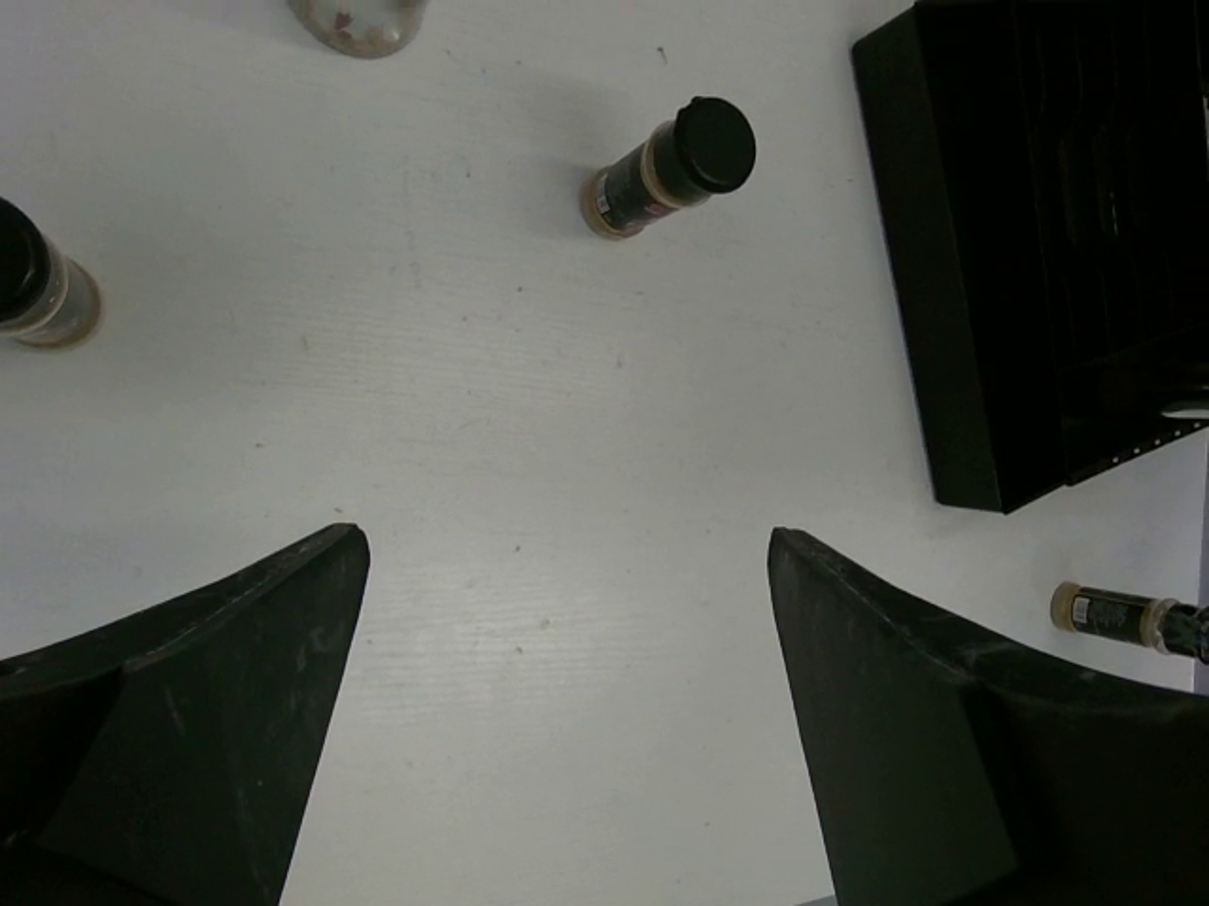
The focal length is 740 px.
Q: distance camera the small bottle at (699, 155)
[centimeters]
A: I'd estimate 31.5 centimeters.
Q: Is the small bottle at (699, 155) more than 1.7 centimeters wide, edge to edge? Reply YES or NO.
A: YES
